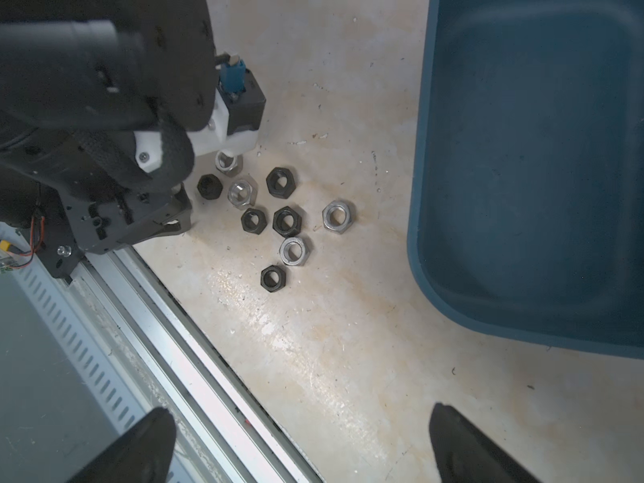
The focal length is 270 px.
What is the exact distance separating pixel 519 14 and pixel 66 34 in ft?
0.97

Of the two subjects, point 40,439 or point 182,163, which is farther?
point 40,439

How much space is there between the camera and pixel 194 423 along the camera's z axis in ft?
0.81

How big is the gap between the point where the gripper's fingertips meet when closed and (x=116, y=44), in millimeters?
121

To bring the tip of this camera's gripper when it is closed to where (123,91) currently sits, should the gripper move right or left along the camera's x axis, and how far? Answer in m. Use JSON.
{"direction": "left", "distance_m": 0.058}

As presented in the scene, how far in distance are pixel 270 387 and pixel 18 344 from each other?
1.006 feet

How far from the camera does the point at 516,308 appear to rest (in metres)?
0.21

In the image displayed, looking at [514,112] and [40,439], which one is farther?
[40,439]

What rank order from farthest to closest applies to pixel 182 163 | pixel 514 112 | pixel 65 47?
pixel 514 112 > pixel 182 163 > pixel 65 47

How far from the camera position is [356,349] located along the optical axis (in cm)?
22.8

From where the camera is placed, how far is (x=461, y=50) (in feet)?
0.78

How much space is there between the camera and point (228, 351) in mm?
250

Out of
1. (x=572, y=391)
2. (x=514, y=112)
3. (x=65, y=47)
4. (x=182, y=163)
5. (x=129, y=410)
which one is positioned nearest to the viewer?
(x=65, y=47)

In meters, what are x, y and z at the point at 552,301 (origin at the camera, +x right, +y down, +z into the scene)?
(0.163, 0.040, 0.203)

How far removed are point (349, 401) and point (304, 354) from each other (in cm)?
5.2

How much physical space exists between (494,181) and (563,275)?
78 millimetres

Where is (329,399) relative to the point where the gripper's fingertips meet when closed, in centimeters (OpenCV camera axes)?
(1.2, 7.1, 13.6)

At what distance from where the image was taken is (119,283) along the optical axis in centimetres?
27.3

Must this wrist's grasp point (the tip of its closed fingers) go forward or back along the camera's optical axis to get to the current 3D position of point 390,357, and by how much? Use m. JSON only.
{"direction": "forward", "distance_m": 0.130}

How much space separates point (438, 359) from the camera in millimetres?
215

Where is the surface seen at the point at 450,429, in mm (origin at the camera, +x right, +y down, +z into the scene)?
(38, 52, 81)

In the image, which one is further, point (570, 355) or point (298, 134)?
point (298, 134)

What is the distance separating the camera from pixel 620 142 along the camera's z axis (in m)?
0.21

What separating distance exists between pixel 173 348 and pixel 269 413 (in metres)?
0.11

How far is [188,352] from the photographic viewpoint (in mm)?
257

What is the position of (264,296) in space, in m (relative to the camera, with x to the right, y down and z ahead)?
(-0.055, 0.048, 0.249)

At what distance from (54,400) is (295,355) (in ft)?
0.91
